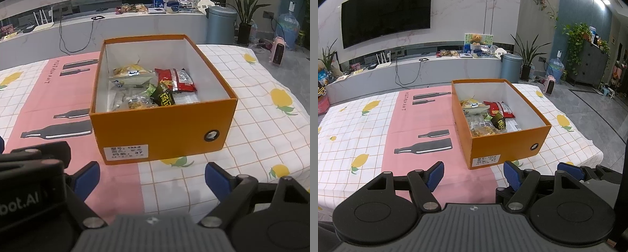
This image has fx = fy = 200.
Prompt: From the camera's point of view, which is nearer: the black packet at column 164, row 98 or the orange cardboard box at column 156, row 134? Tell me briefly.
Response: Going with the orange cardboard box.

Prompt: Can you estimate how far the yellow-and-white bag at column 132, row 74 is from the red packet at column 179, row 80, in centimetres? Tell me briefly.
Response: It's about 10.8 cm.

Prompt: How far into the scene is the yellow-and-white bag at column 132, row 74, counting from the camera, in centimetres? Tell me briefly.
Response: It's roughly 43.6 cm from the lens.

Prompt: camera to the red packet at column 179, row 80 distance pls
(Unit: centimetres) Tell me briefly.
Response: It's 45.1 cm away.

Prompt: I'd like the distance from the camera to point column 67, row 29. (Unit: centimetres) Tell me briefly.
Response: Roughly 138.2 cm.

